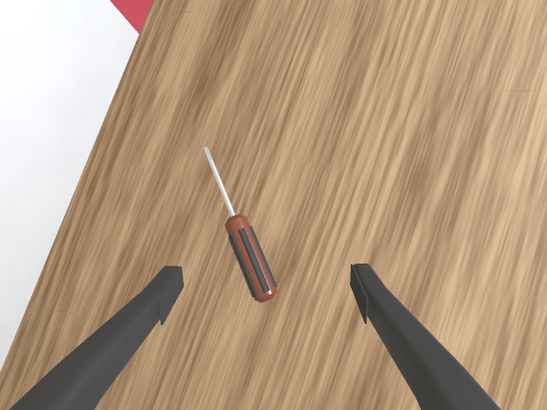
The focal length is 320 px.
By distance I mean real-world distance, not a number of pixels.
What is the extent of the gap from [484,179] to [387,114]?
0.069 meters

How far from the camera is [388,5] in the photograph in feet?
0.692

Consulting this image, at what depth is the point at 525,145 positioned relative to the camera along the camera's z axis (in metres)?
0.186

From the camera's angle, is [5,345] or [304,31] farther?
[5,345]

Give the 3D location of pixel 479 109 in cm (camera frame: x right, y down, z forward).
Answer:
(12.7, -5.9, 19.3)

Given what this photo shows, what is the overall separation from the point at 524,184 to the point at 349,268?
0.372 ft

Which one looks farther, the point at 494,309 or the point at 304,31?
the point at 304,31

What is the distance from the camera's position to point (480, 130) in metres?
0.192

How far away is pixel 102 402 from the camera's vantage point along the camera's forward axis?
0.207 metres

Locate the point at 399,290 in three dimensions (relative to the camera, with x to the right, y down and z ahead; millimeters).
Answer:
(75, 51, 187)

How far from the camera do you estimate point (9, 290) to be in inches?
16.08

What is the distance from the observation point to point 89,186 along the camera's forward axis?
229mm

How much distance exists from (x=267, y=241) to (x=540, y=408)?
174 mm

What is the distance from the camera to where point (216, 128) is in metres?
0.219

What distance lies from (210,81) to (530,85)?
0.670 feet

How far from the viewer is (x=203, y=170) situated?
0.216 metres

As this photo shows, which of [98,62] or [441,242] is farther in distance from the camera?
[98,62]
